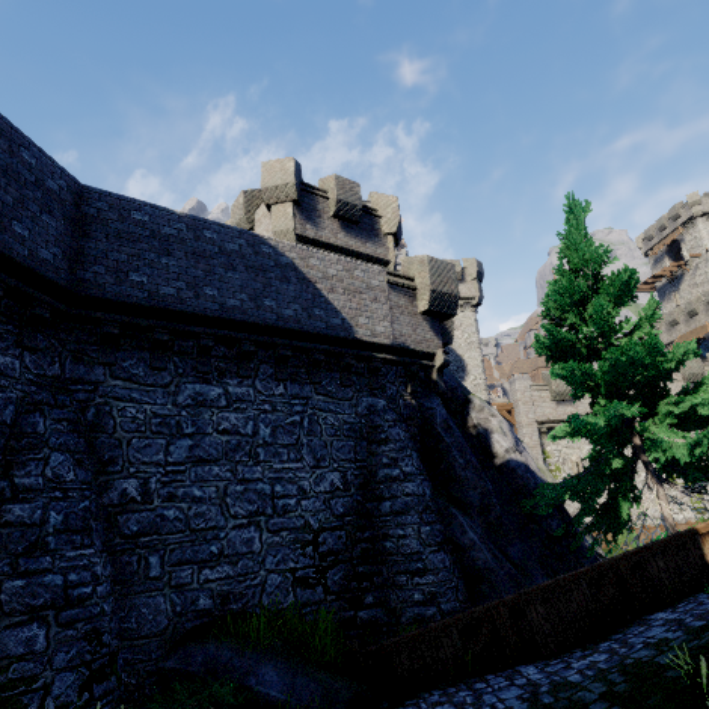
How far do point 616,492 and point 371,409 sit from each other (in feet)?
22.7

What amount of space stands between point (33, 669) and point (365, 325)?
1031 cm

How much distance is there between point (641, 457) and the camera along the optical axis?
12101mm

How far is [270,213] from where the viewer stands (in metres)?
19.7

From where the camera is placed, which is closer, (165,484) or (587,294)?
(165,484)

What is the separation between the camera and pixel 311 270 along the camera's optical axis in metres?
13.5

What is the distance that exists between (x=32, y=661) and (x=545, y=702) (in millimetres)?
7560

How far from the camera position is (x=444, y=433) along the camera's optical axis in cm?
1437

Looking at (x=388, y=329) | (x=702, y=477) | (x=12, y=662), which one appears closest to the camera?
(x=12, y=662)

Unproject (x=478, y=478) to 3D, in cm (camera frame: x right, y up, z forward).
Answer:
(363, -365, 1379)

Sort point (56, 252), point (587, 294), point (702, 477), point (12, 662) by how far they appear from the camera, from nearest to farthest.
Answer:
point (12, 662) < point (56, 252) < point (702, 477) < point (587, 294)

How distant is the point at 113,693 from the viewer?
7.60 m

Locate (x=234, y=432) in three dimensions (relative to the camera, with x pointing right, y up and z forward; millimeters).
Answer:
(-2816, -1854, 11323)

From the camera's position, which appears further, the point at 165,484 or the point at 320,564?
the point at 320,564

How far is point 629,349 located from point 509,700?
317 inches

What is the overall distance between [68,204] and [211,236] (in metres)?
3.03

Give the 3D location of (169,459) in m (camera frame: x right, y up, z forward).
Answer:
(-3.95, -2.27, 10.30)

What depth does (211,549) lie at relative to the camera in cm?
1021

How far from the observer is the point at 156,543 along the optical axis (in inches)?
380

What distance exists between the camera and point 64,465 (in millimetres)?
8549

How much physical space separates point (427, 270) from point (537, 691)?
11.5m

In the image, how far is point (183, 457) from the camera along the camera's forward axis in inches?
412

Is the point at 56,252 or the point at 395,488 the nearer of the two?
the point at 56,252
